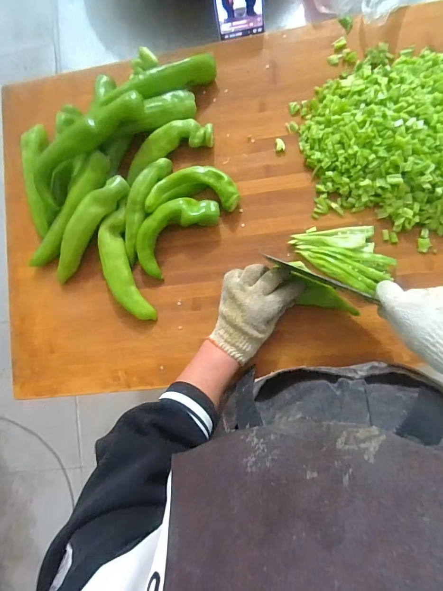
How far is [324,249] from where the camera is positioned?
0.516 m

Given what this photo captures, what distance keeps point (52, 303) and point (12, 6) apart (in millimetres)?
1697

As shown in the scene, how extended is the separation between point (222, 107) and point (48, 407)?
4.374ft

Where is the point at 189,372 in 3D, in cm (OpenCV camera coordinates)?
(-4.2, 10.1, 46.3)

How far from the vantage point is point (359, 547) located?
174mm

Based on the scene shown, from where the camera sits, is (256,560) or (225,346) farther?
(225,346)

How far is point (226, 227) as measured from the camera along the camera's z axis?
0.553 meters

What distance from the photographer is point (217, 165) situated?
0.565m

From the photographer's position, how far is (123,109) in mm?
491

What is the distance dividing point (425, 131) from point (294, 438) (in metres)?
0.457

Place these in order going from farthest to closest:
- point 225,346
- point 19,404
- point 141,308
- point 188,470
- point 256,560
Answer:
1. point 19,404
2. point 141,308
3. point 225,346
4. point 188,470
5. point 256,560

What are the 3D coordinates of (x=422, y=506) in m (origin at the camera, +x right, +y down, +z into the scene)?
(0.104, 0.109, 0.184)

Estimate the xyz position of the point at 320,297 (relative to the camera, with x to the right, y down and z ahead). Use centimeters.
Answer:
(14.2, 0.2, 50.8)

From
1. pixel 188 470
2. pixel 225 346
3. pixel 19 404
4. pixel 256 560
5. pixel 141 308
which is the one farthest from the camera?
pixel 19 404

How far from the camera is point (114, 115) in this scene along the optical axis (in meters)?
0.495

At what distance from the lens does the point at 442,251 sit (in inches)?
20.36

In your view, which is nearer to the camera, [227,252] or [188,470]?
[188,470]

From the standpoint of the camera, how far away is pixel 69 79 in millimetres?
622

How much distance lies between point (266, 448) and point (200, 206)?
375 millimetres

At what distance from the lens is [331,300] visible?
0.509m

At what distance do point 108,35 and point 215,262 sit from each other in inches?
18.59

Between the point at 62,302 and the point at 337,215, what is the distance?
46.2 cm

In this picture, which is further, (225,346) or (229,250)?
(229,250)
